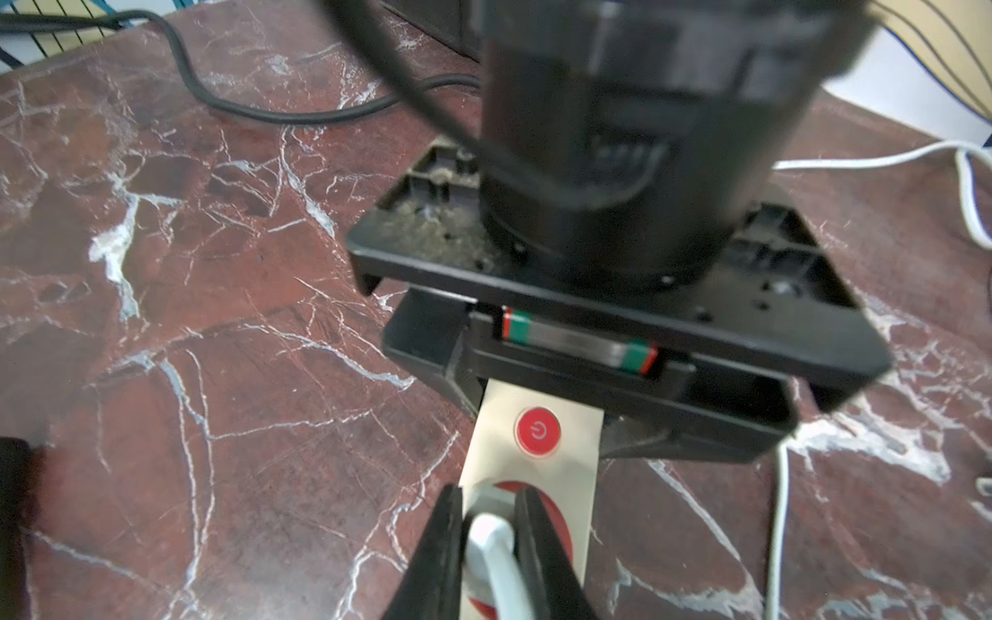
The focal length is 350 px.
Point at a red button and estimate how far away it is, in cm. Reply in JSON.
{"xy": [539, 431], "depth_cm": 12.8}
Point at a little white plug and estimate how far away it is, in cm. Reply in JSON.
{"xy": [491, 560], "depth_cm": 6.9}
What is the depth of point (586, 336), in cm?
6.7
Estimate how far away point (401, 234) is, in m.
0.07
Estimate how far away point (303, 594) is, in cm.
12.7
